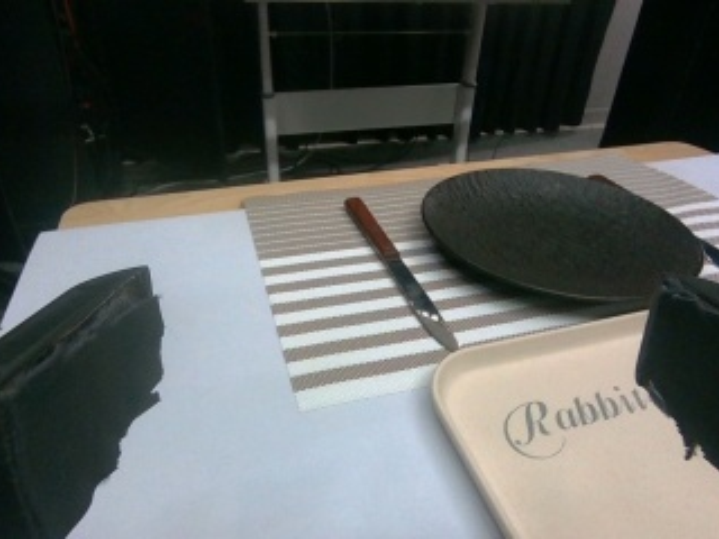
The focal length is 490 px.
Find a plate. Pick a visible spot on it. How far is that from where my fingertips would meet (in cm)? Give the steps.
Where the fingertips would meet: at (394, 302), depth ≈ 11.4 cm
Plate: at (553, 232), depth ≈ 40.0 cm
Ahead = object depth − fingertip depth = 40.0 − 11.4 = 28.6 cm
Right of the fingertips ≈ 15.5 cm
Down from the fingertips ≈ -3.9 cm
Straight-line distance = √(ahead² + right² + down²) = √(28.6² + 15.5² + (-3.9)²) = 32.8 cm
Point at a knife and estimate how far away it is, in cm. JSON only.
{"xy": [421, 304], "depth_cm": 32.5}
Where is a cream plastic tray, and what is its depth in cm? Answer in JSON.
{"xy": [569, 443], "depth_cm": 23.6}
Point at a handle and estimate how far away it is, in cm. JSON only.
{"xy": [360, 216], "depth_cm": 41.4}
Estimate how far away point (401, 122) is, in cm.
187.9
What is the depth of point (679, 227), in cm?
38.3
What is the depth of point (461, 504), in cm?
21.2
